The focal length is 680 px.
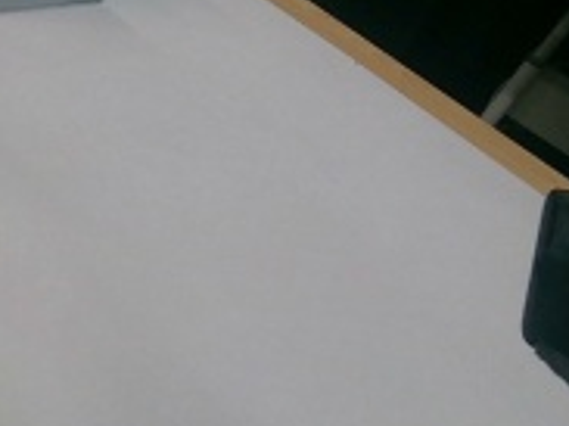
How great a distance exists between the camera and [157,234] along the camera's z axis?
0.27 meters

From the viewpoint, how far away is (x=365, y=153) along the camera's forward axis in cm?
39.0

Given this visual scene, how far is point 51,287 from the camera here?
8.88 inches

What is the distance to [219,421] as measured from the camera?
8.71 inches

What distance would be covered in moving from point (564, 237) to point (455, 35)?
1860mm

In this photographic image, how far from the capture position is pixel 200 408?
0.22 meters

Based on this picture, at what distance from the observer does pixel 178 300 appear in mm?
249

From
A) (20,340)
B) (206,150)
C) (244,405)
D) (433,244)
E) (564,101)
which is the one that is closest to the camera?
(20,340)

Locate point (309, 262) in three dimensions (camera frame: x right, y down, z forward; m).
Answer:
(0.009, 0.021, 0.300)

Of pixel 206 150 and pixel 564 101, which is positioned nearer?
pixel 206 150

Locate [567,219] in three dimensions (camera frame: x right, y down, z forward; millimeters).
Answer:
(33, 1, 88)

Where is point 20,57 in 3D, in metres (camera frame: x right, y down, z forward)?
(-0.130, -0.077, 0.313)

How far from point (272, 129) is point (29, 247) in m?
0.17

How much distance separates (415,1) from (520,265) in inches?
64.60

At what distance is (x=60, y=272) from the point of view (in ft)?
0.76

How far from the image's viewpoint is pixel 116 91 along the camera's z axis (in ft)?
1.07

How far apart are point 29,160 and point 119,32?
13.4 centimetres

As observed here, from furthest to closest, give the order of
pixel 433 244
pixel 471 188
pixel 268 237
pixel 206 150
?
pixel 471 188
pixel 433 244
pixel 206 150
pixel 268 237

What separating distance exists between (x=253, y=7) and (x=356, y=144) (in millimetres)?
147

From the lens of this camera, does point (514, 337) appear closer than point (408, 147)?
Yes

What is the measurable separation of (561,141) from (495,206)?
1.44 metres

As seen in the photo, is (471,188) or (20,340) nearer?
(20,340)

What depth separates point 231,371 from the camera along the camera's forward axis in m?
0.24
